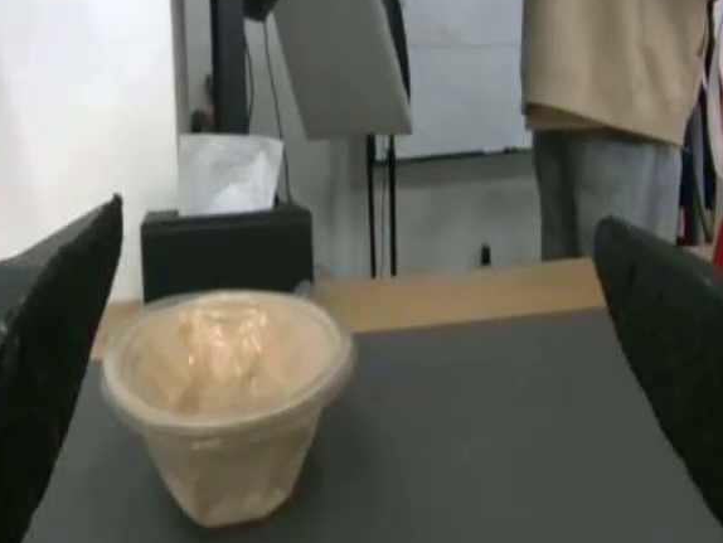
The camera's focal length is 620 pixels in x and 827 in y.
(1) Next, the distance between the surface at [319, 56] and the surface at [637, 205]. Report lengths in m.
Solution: 1.1 meters.
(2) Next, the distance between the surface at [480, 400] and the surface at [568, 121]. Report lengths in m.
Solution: 0.9 meters.
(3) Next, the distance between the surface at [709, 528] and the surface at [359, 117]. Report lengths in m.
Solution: 1.8 meters.
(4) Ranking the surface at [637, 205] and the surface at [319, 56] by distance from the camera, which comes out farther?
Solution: The surface at [319, 56].
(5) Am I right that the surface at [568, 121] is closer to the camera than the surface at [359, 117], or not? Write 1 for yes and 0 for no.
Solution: 1
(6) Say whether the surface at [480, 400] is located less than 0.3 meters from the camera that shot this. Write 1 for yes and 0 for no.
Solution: 0
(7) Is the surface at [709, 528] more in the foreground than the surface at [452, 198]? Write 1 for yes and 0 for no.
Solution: 1
